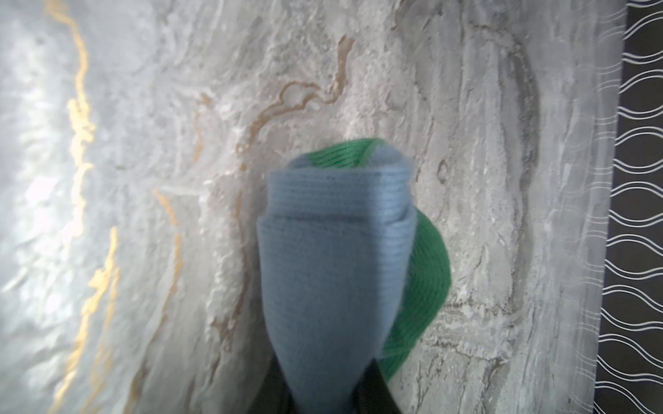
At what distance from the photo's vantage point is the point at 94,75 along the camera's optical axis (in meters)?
0.066

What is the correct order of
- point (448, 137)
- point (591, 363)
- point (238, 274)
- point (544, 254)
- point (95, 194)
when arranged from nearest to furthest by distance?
point (95, 194)
point (238, 274)
point (448, 137)
point (544, 254)
point (591, 363)

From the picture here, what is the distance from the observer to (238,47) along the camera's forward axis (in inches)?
3.33

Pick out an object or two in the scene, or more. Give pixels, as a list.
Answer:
- light blue sock [330,251]

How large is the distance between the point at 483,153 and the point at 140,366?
22.2 centimetres

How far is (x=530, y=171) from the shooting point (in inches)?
8.57

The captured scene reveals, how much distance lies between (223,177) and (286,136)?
0.029m

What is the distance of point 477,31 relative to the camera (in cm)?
16.0

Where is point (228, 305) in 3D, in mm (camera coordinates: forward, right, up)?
(88, -35, -37)

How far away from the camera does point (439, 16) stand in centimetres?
13.9

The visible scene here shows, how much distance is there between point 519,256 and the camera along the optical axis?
0.216 meters

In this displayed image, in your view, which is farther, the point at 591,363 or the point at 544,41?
the point at 591,363

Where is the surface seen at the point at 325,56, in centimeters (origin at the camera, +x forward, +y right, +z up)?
(10.2, 0.2, 6.0)

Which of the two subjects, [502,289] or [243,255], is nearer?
[243,255]

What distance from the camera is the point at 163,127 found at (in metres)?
0.075

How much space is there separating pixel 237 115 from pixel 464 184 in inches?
6.09

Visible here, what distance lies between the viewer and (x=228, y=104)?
84mm

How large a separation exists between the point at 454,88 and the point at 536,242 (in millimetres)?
190
